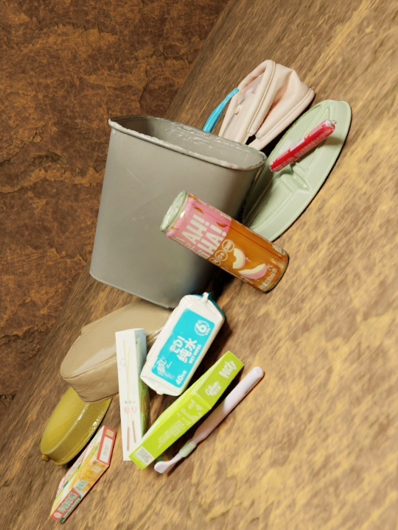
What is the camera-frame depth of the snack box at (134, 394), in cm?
85.4
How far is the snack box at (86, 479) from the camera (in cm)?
107.9
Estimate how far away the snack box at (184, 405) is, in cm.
76.2
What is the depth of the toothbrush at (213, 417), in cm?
73.1
